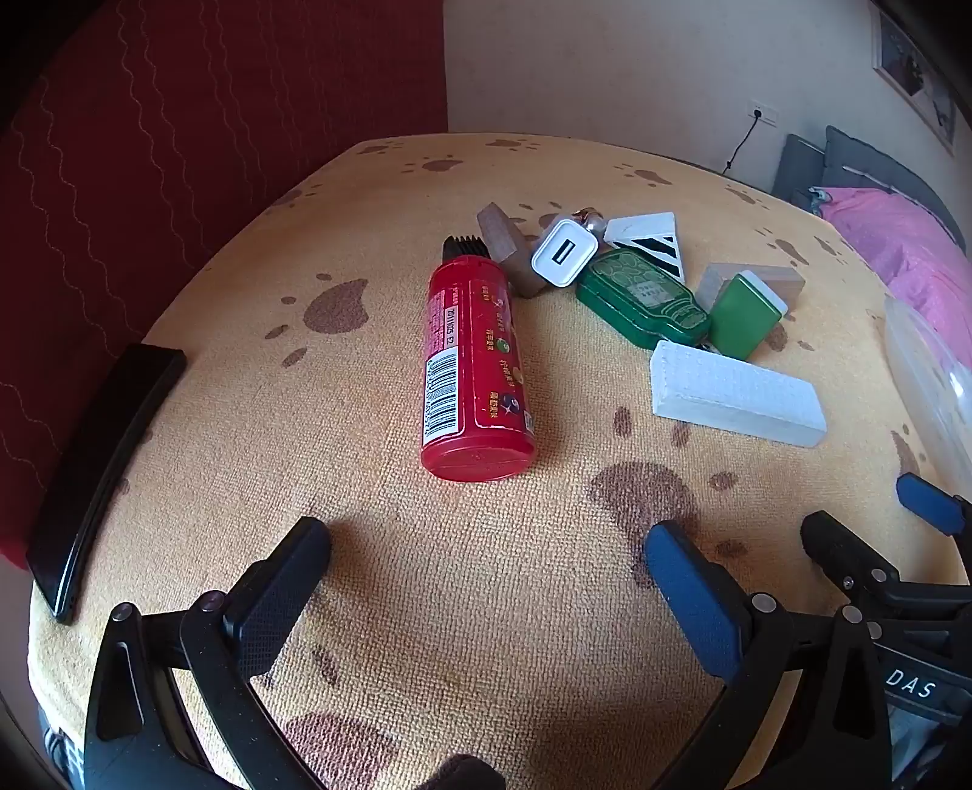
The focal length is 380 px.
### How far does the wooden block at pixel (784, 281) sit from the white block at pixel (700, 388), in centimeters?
Somewhere around 12 cm.

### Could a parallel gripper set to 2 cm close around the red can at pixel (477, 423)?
No.

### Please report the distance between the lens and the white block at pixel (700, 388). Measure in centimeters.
Around 13 cm.

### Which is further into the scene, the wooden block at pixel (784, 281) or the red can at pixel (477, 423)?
The wooden block, by depth.

